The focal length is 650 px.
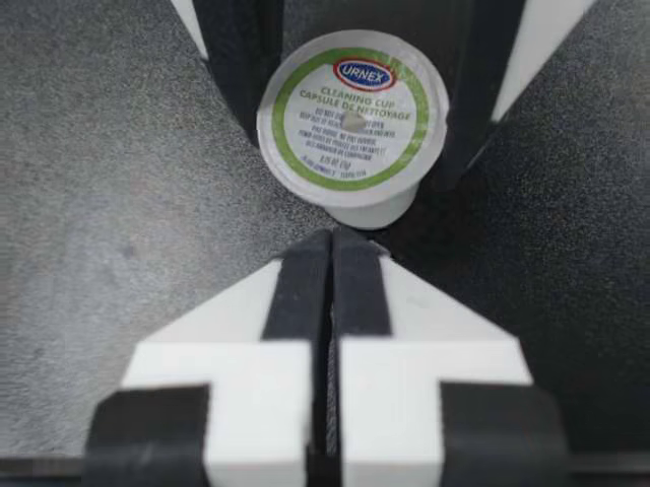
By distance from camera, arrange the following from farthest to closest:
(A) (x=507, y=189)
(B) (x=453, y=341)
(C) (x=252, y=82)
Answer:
(A) (x=507, y=189), (C) (x=252, y=82), (B) (x=453, y=341)

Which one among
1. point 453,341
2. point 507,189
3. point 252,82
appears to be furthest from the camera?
point 507,189

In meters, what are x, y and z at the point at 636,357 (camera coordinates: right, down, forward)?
(0.089, 0.030, 0.182)

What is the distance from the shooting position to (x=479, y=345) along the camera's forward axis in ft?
0.231

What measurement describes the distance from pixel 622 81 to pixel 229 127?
12.9 cm

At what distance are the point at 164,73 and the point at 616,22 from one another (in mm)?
155

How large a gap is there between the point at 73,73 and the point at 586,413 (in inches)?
8.14

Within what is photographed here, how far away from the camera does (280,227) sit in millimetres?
208

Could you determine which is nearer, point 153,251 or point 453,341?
point 453,341

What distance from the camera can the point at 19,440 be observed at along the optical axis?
202 millimetres

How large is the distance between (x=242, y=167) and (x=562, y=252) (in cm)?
10.5

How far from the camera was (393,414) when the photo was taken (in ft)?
0.203

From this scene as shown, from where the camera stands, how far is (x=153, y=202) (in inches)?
8.58

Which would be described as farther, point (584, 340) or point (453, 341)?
point (584, 340)

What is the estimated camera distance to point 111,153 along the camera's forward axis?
0.740ft

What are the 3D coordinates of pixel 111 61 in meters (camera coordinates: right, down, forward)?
(-0.077, -0.070, 0.236)

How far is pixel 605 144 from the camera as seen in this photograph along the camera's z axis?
20.0 cm

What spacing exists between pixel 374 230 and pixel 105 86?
0.113 meters

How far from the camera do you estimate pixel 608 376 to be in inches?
7.15

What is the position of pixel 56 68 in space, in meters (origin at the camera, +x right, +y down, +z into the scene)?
(-0.098, -0.068, 0.239)

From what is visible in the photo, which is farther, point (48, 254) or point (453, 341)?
point (48, 254)

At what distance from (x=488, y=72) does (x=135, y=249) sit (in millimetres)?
134

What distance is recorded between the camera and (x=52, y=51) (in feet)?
0.793
